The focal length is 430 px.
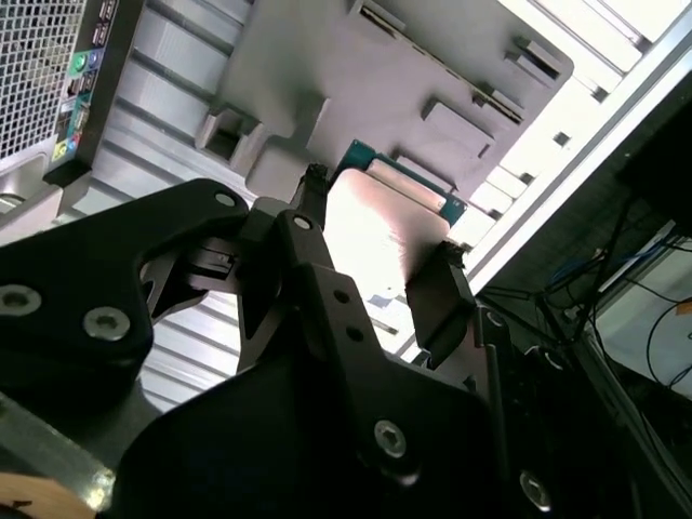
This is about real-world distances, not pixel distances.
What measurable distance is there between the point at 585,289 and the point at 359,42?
1.250 m

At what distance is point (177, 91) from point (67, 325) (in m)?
0.317

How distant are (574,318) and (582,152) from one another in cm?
120.8

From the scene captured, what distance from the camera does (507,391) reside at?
0.085 meters

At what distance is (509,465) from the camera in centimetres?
6.8

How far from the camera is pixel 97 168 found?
0.365m

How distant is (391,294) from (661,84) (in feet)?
1.002

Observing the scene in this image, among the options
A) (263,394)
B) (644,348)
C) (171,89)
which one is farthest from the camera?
(644,348)

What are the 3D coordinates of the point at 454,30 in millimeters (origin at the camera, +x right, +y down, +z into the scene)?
(77, -158, 297)

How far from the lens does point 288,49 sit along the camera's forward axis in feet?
1.009

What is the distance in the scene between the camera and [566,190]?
1.189 ft

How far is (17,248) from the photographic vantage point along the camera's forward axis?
0.067 metres

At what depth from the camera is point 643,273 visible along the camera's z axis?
121.5 cm

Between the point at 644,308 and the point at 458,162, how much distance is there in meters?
1.264

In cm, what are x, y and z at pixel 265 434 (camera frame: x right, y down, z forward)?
(-1.2, 2.6, 6.3)

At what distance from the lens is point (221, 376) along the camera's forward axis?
0.494m

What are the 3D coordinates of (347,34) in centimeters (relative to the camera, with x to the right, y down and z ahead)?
(0.3, -15.8, 30.1)

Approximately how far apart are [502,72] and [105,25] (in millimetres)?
277

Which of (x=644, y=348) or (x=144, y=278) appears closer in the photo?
(x=144, y=278)

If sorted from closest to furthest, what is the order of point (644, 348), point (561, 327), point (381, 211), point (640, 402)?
1. point (381, 211)
2. point (561, 327)
3. point (644, 348)
4. point (640, 402)

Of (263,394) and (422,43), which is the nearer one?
(263,394)

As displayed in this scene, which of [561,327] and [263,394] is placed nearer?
[263,394]

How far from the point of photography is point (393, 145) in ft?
1.119
